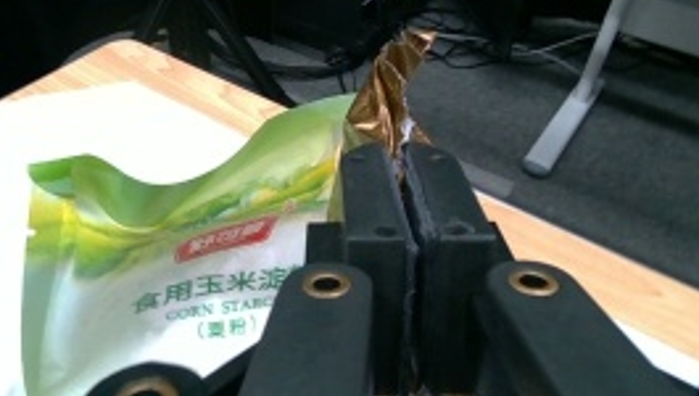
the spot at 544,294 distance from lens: 0.070 m
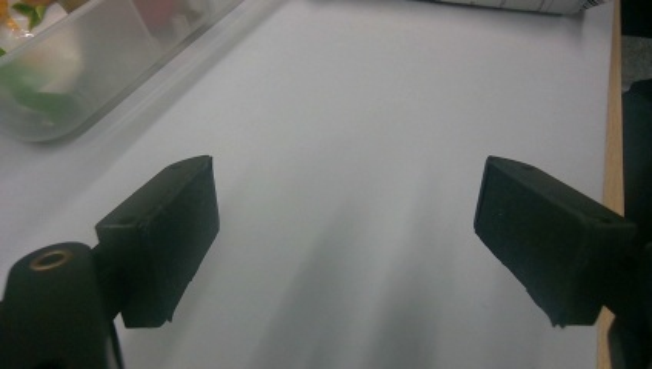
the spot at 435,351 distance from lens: 0.113 m
